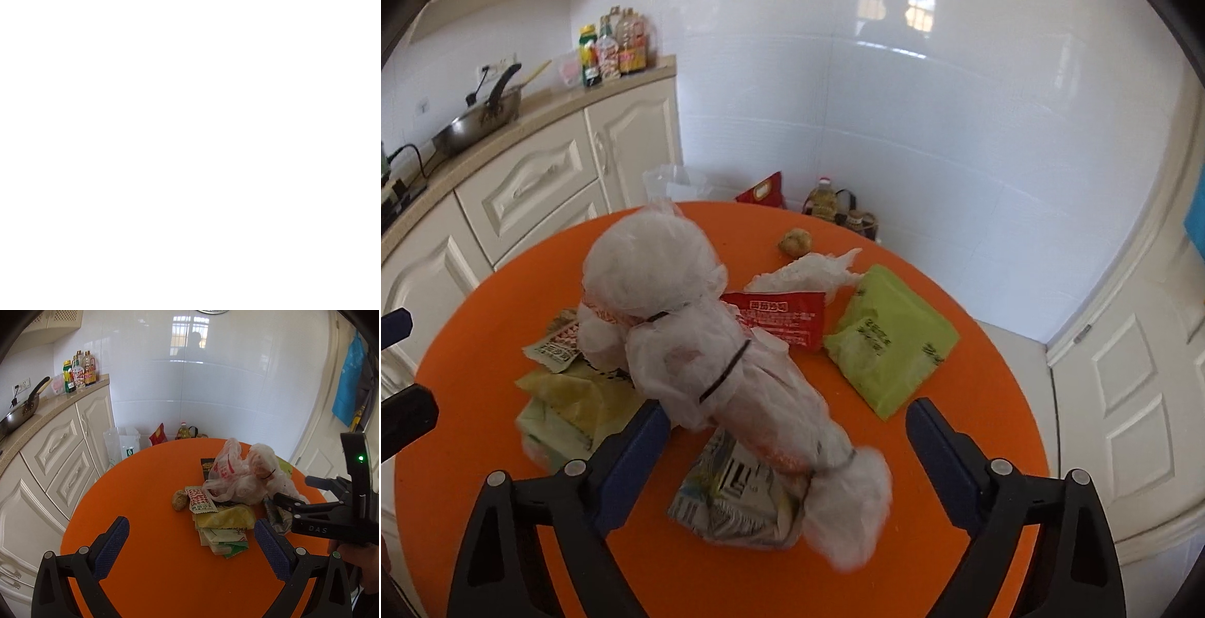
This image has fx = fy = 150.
Input: Please estimate how far the surface at column 308, row 461 lies from the surface at column 219, row 418. Answer in metres.
Output: 0.892
Input: Could you work out the distance between the surface at column 243, row 401 and the surface at column 186, row 358? Answer in metres.
Output: 0.544
Input: whats closer to the camera the surface at column 238, row 360 or the surface at column 308, row 461
Output: surface at column 238, row 360
Input: Determine whether the surface at column 219, row 346 is positioned farther from the camera than the surface at column 184, row 436. Return a boolean.
Output: false
Input: Between the surface at column 238, row 360 and the surface at column 219, row 346, how far is it? Answer in metres.
Output: 0.171
Input: In this picture, how far from the camera is the surface at column 243, row 401? Answer in metres.
Output: 1.049
Input: I'm trying to figure out if the surface at column 219, row 418 or the surface at column 186, row 358 is closer to the camera. Which?
Output: surface at column 186, row 358
